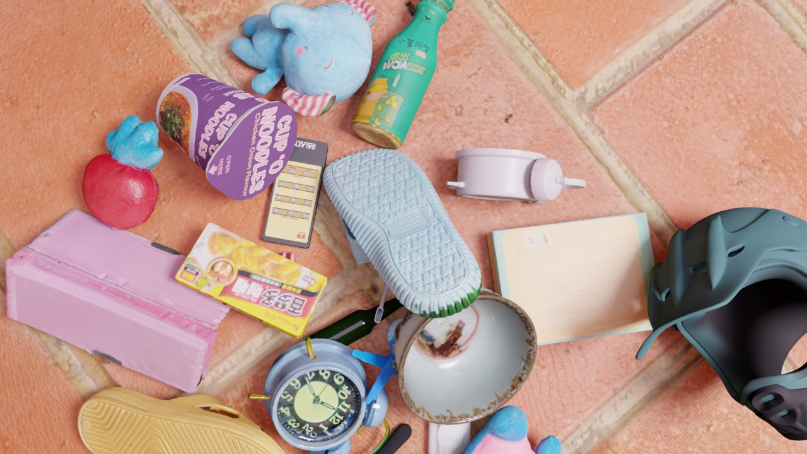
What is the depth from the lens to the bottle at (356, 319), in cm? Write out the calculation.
Opposite edges: (320, 338), (395, 298)
Real size parallel to the image plane ~ 10.1 cm
Size in the image = sqrt((395 - 320)**2 + (338 - 298)**2) = 85 px
Focal length ~ 580 px
Distance from the camera = focal length * real size / size in the image = 580 * 10.1 / 85 = 68.9 cm
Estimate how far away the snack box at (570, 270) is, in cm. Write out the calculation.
Opposite edges: (493, 283), (654, 263)
Real size parallel to the image plane ~ 19.7 cm
Size in the image = sqrt((654 - 493)**2 + (283 - 263)**2) = 162 px
Distance from the camera = focal length * real size / size in the image = 580 * 19.7 / 162 = 70.5 cm
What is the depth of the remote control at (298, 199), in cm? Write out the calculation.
Opposite edges: (305, 138), (285, 244)
Real size parallel to the image plane ~ 13.2 cm
Size in the image = sqrt((305 - 285)**2 + (244 - 138)**2) = 108 px
Distance from the camera = focal length * real size / size in the image = 580 * 13.2 / 108 = 70.9 cm
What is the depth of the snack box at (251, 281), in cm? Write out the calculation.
Opposite edges: (192, 249), (314, 308)
Real size parallel to the image plane ~ 15.4 cm
Size in the image = sqrt((314 - 192)**2 + (308 - 249)**2) = 136 px
Distance from the camera = focal length * real size / size in the image = 580 * 15.4 / 136 = 65.7 cm
